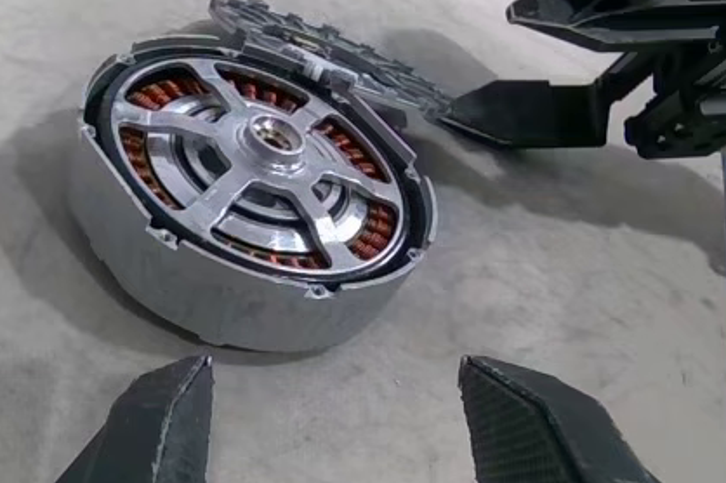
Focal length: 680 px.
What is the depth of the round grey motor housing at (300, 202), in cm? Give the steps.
Physical size ~ 9.4 cm
Endpoints: (75, 165), (435, 225)
Apparent size = sqrt((435 - 75)**2 + (225 - 165)**2) = 365 px
Depth = focal length * physical size / apparent size = 680 * 9.4 / 365 = 17.5 cm
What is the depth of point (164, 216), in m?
0.148
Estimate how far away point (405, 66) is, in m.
0.281
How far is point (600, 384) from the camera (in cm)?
20.6
